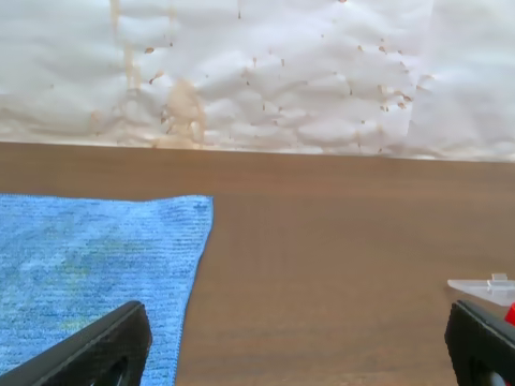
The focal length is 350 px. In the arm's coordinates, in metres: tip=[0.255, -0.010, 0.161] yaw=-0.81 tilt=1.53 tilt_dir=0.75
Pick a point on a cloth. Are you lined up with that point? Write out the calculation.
Cloth: pixel (73, 272)
Spot straight below the gripper: below the image
Gap right in the image ≈ -0.203 m
Gap up in the image ≈ 0.171 m
Image right, in the arm's axes = (cos(yaw), sin(yaw)) = (cos(-0.81), sin(-0.81)) = (0.689, -0.724)
Image up, in the arm's axes = (-sin(yaw), cos(yaw)) = (0.724, 0.689)
Move = gap right * image right + gap up * image up = -0.203 * (0.689, -0.724) + 0.171 * (0.724, 0.689) = (-0.016, 0.265) m
New position = tip + move = (0.255, -0.010) + (-0.016, 0.265) = (0.239, 0.255) m
Distance to move = sqrt((-0.016)^2 + 0.265^2) = 0.265 m
Lined up (within 0.02 m)? 0.265 >= 0.02, so no
